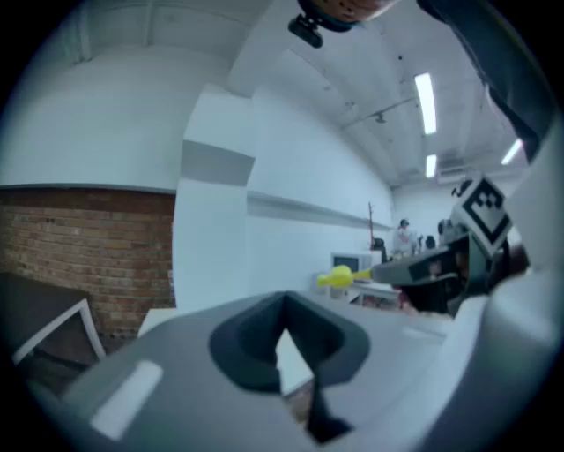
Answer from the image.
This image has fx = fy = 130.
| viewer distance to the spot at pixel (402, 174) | 305 cm. |
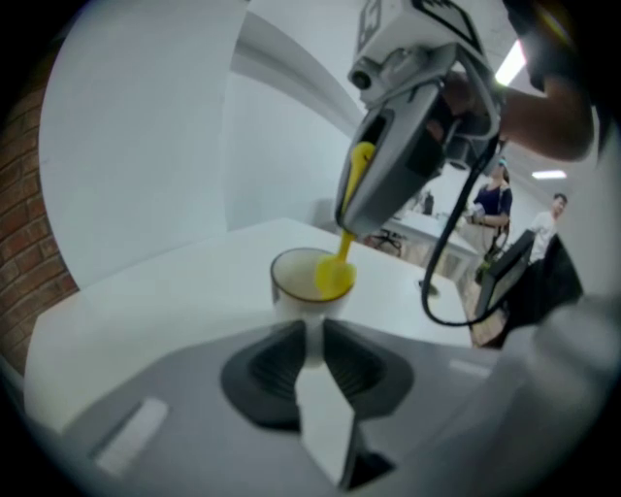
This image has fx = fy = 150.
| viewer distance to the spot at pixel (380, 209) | 8 cm. |
